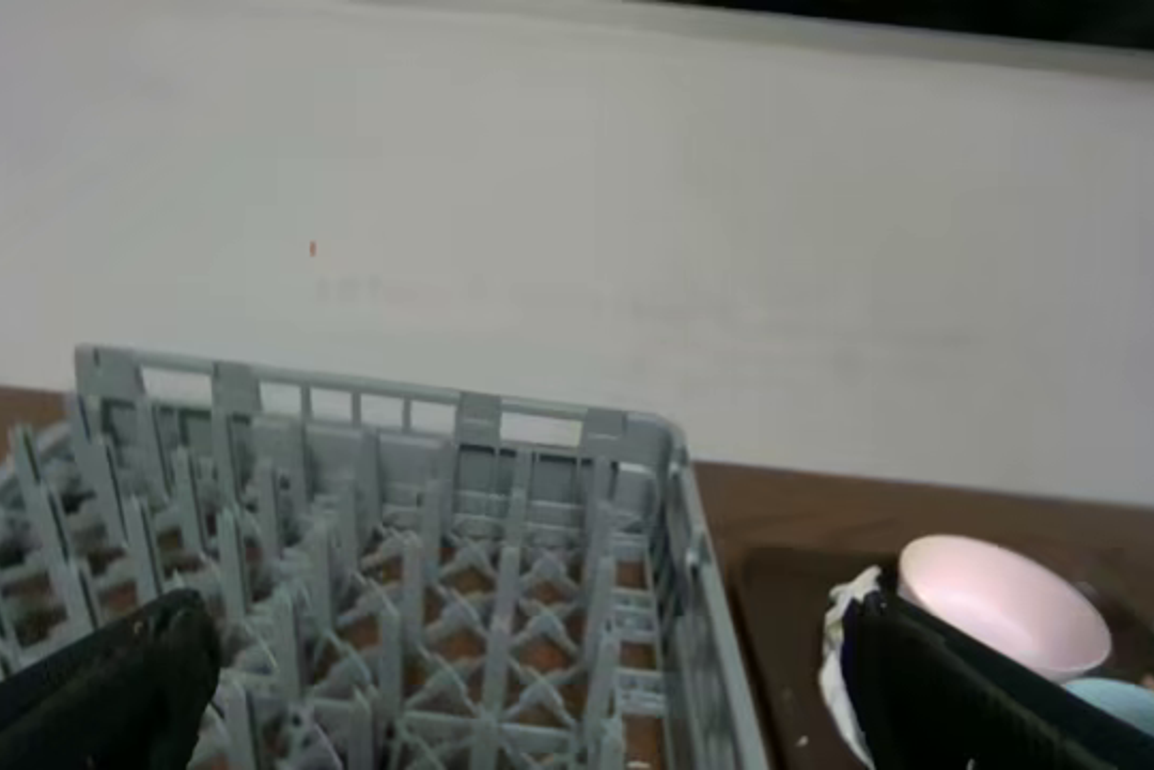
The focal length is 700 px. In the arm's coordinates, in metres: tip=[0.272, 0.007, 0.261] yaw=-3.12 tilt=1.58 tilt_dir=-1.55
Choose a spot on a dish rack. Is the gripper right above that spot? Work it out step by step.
Dish rack: at (437, 542)
Going straight down, the gripper lands: below the picture
Error right in the picture: about -0.034 m
Error up in the picture: about 0.316 m
Picture right, in the arm's axes = (cos(yaw), sin(yaw)) = (cos(-3.12), sin(-3.12)) = (-1.000, -0.022)
Picture up, in the arm's axes = (-sin(yaw), cos(yaw)) = (0.022, -1.000)
Move = error right * picture right + error up * picture up = -0.034 * (-1.000, -0.022) + 0.316 * (0.022, -1.000) = (0.041, -0.315) m
New position = tip + move = (0.272, 0.007) + (0.041, -0.315) = (0.313, -0.308) m
Length of the move = sqrt(0.041^2 + (-0.315)^2) = 0.318 m
Lined up (within 0.02 m)? 0.318 >= 0.02, so no
